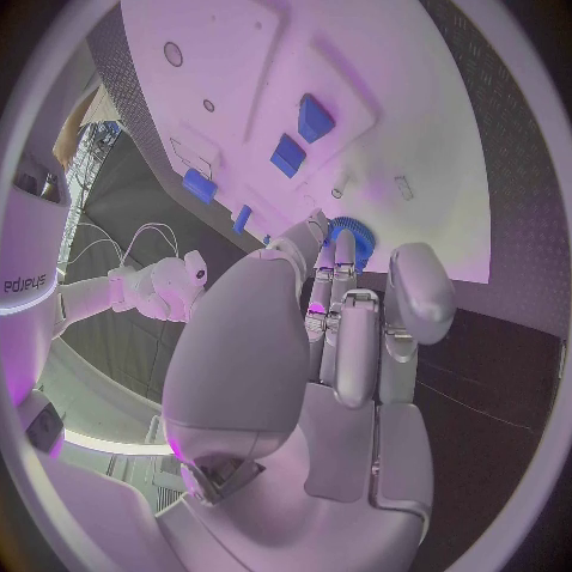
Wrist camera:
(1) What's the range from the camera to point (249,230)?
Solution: Depth: 0.349m.
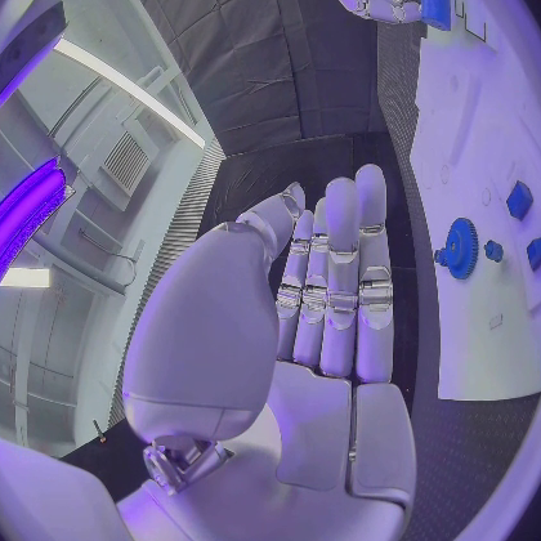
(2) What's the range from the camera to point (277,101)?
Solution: Depth: 1.025m.
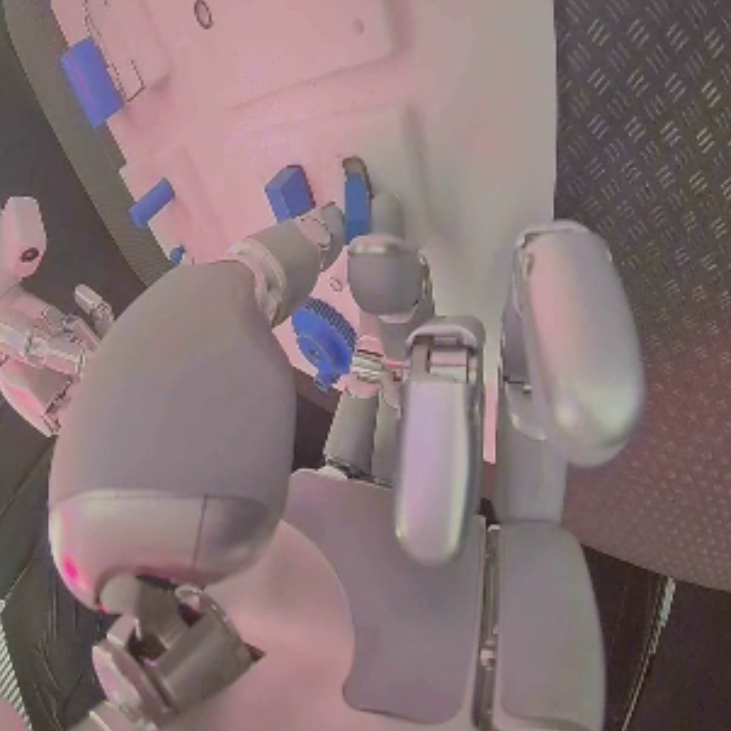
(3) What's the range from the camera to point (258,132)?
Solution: Depth: 0.142m.
